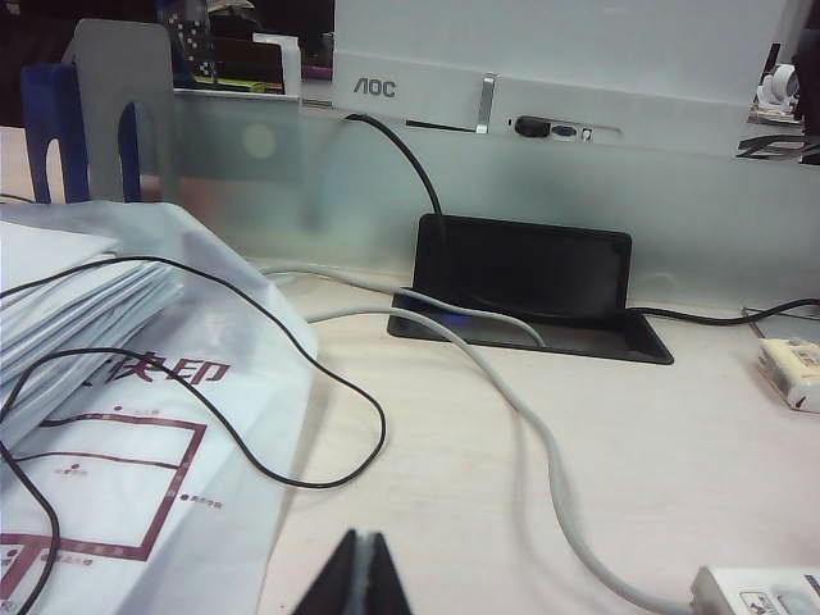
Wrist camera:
how far ahead of the gripper tips is the power strip @ 721,590 along its axis
Give it in inches.
Answer: Roughly 4.1 inches ahead of the tips.
Where does the power strip @ 721,590 sit, left or right, with respect to the gripper?
Answer: For the power strip @ 721,590, it's right.
How far above or below the gripper's pointing line does the power strip @ 721,590 sit in the in-hand camera? Give it in inches.
Answer: It's 6.2 inches down.
